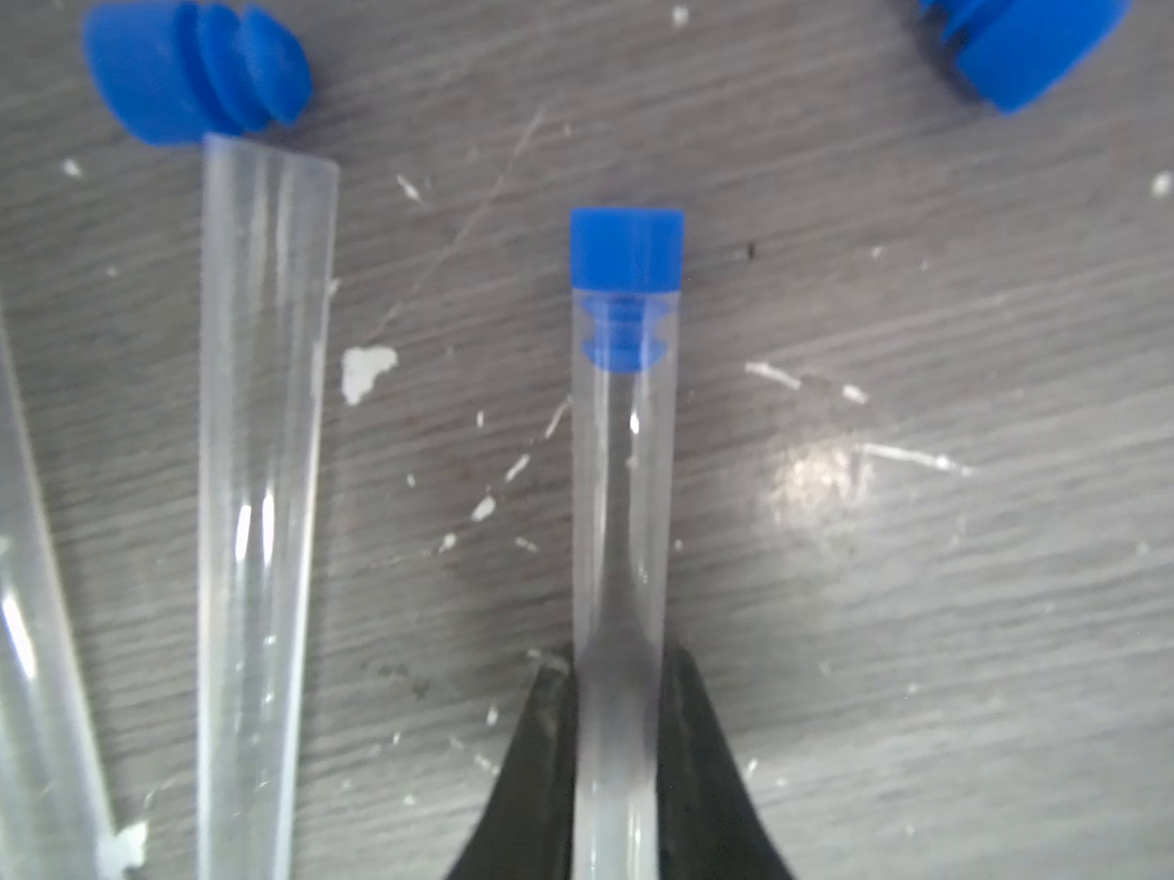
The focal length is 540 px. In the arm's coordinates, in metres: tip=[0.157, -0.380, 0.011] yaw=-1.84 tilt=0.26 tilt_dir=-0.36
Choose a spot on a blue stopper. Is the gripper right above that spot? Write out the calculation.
Blue stopper: at (192, 69)
Spot straight below the gripper: (601, 687)
Error right in the image ≈ -0.051 m
Error up in the image ≈ 0.091 m
Image right, in the arm's axes = (cos(yaw), sin(yaw)) = (cos(-1.84), sin(-1.84)) = (-0.266, -0.964)
Image up, in the arm's axes = (-sin(yaw), cos(yaw)) = (0.964, -0.266)
Move = error right × image right + error up × image up = -0.051 × (-0.266, -0.964) + 0.091 × (0.964, -0.266) = (0.101, 0.025) m
Target = tip + move = (0.157, -0.380) + (0.101, 0.025) = (0.258, -0.355) m
Distance to move = √(0.101² + 0.025²) = 0.104 m
Lined up (within 0.02 m)? 0.104 ≥ 0.02, so no
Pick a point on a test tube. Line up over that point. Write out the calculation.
Test tube: at (267, 227)
Spot straight below the gripper: (601, 687)
Error right in the image ≈ -0.049 m
Error up in the image ≈ 0.074 m
Image right, in the arm's axes = (cos(yaw), sin(yaw)) = (cos(-1.84), sin(-1.84)) = (-0.266, -0.964)
Image up, in the arm's axes = (-sin(yaw), cos(yaw)) = (0.964, -0.266)
Move = error right × image right + error up × image up = -0.049 × (-0.266, -0.964) + 0.074 × (0.964, -0.266) = (0.084, 0.028) m
Target = tip + move = (0.157, -0.380) + (0.084, 0.028) = (0.241, -0.352) m
Distance to move = √(0.084² + 0.028²) = 0.089 m
Lined up before the move (within 0.02 m)? 0.089 ≥ 0.02, so no
